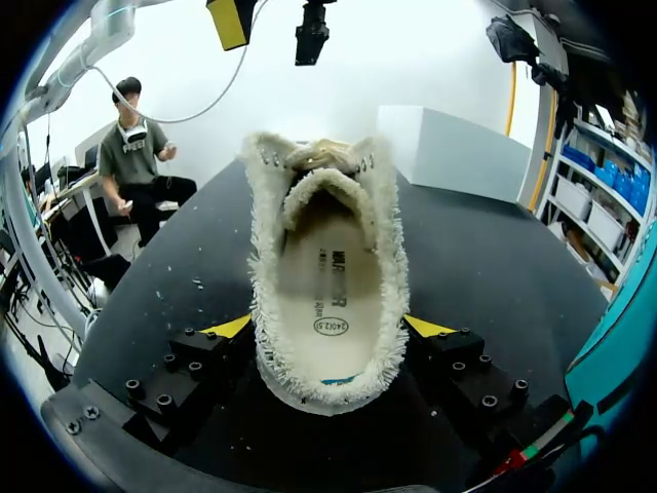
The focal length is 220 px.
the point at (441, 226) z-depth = 238 mm
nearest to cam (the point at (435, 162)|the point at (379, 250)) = the point at (379, 250)
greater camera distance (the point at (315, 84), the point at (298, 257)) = the point at (315, 84)
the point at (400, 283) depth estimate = 93 mm
